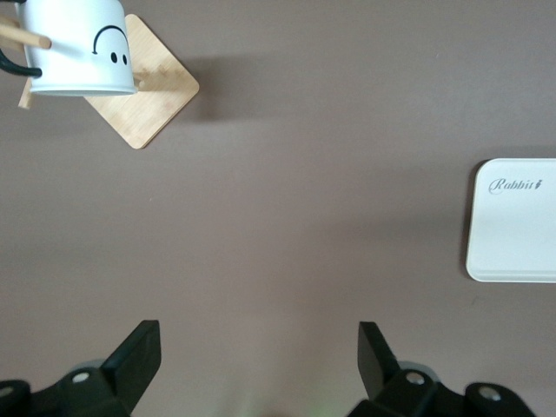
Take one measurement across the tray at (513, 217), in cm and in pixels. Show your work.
Physical span ≈ 22.5 cm
Opposite edges: (510, 158), (510, 282)
Span in pixels = 282 - 158 = 124 px
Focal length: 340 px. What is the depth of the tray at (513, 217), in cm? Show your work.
Distance from the camera = focal length × physical span / span in pixels = 340 × 22.5 / 124 = 61.7 cm
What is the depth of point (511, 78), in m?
0.548
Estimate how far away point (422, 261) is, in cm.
61.3
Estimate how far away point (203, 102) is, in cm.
57.6
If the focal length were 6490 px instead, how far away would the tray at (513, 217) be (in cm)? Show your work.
Distance from the camera = focal length × physical span / span in pixels = 6490 × 22.5 / 124 = 1177.6 cm
